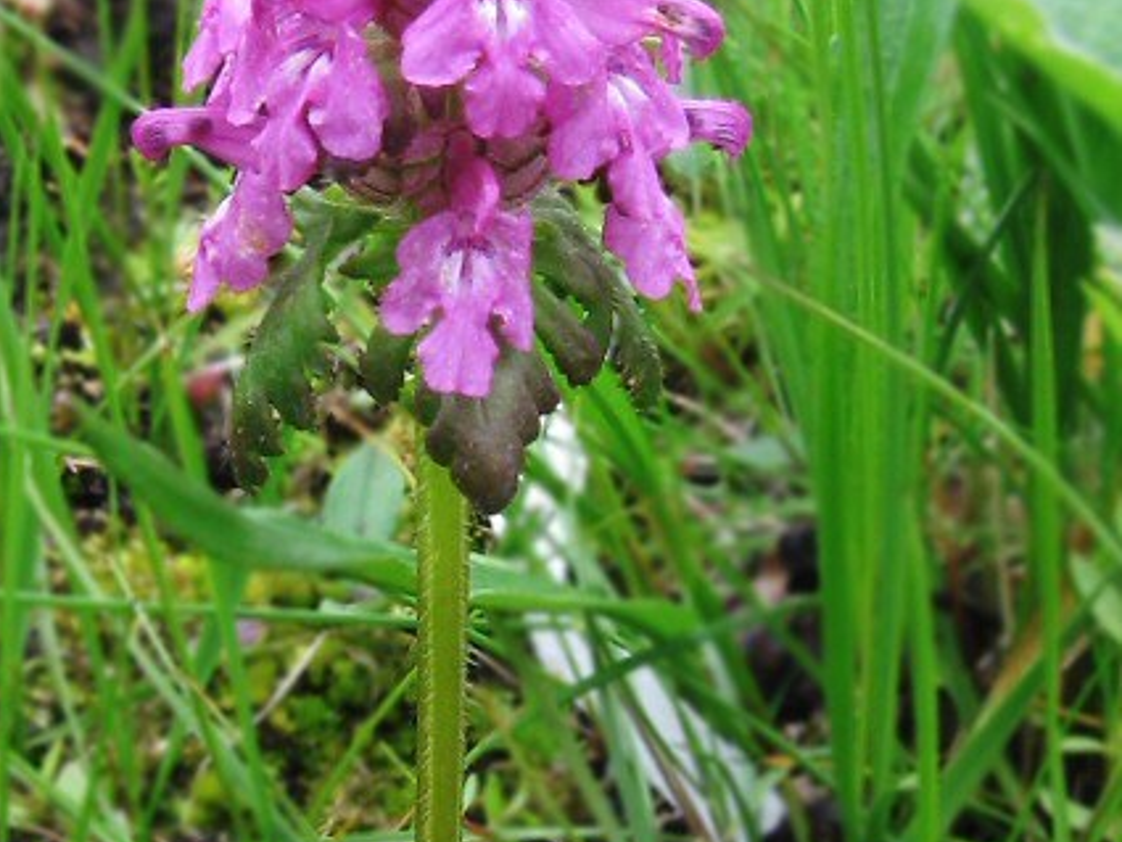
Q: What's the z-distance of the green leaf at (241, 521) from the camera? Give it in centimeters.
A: 18 centimeters
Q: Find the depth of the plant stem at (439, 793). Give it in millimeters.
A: 205 millimeters
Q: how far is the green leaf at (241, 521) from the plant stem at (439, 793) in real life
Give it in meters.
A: 0.03 meters
